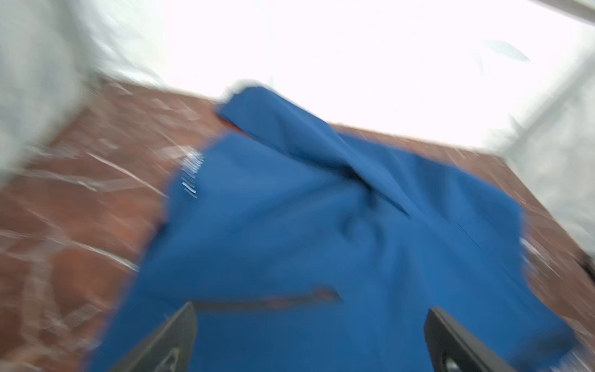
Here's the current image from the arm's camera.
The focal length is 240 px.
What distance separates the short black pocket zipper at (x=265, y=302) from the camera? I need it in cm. roughly 28.9 centimetres
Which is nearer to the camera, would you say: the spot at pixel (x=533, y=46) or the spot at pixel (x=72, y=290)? the spot at pixel (x=72, y=290)
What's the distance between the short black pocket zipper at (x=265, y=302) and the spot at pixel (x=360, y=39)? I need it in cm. roughly 55.1 centimetres
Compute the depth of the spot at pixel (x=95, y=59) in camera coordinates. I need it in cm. roughly 54.5 centimetres
